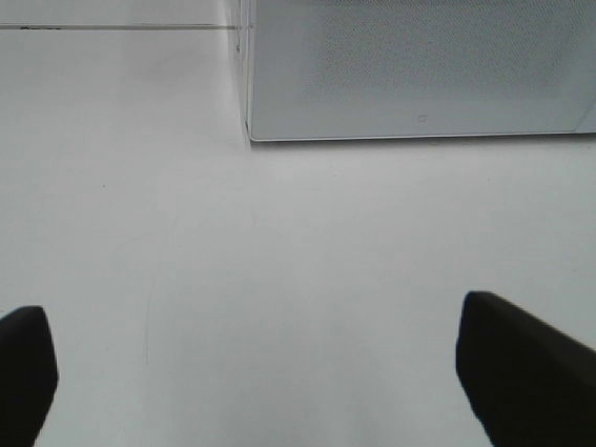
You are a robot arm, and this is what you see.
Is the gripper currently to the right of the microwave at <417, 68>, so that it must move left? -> no
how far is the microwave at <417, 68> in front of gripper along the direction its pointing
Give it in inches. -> approximately 15.9 inches
